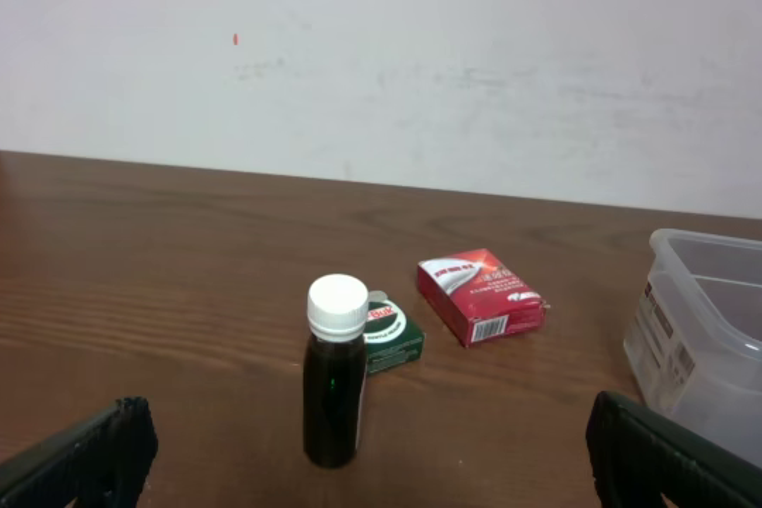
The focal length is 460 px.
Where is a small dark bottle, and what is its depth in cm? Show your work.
Pixel: (339, 295)
Endpoints: (304, 369), (366, 371)
Apparent span = √((366 - 304)² + (371 - 369)²) = 62 px
Actual span ≈ 3.1 cm
Distance from the camera = focal length × actual span / apparent span = 460 × 3.1 / 62 = 23.0 cm
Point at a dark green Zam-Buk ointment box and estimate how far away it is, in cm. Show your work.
Pixel: (392, 333)
Endpoints: (391, 300), (396, 364)
Apparent span = √((396 - 391)² + (364 - 300)²) = 64 px
Actual span ≈ 4.7 cm
Distance from the camera = focal length × actual span / apparent span = 460 × 4.7 / 64 = 33.8 cm
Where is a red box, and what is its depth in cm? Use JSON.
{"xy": [490, 308], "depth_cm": 34.9}
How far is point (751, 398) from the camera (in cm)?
23.7
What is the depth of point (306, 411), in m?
0.24
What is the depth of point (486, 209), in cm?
57.0
